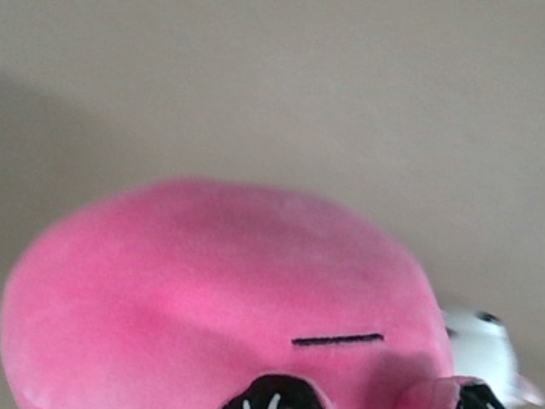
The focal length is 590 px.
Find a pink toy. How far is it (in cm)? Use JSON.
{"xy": [159, 309], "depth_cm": 20.1}
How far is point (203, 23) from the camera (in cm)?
46.8
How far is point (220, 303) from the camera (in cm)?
20.3
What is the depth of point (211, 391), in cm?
18.6
